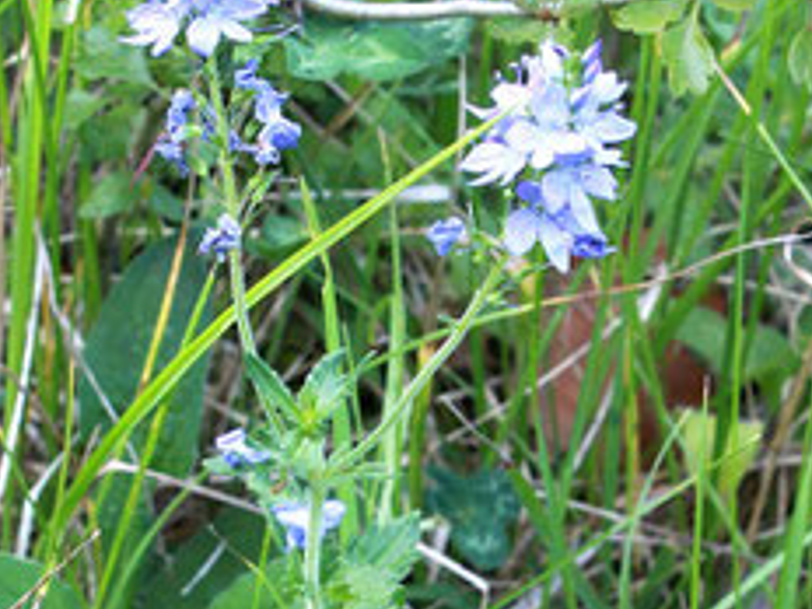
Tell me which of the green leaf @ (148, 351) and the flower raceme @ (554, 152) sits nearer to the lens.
flower raceme
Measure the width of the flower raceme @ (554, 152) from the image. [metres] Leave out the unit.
0.021
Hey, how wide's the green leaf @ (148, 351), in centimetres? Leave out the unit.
2.2
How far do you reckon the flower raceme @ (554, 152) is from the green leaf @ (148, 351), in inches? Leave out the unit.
5.1
